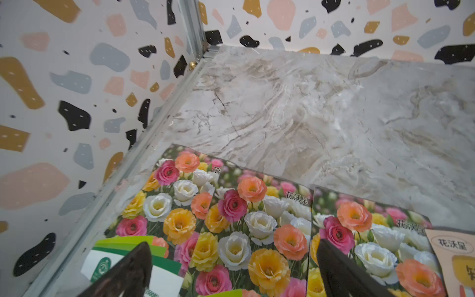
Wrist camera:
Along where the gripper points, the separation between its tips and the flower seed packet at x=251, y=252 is five centimetres.
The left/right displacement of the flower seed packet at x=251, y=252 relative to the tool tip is two centimetres to the right.
